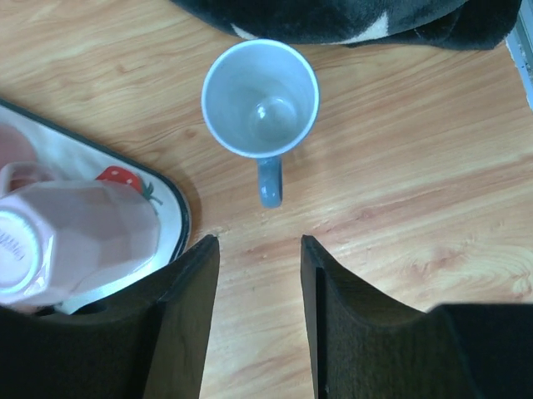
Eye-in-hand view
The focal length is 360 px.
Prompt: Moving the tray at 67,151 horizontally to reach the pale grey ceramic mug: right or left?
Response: right

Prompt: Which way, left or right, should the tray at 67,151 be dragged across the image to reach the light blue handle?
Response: right

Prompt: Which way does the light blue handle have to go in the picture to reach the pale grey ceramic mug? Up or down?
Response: up

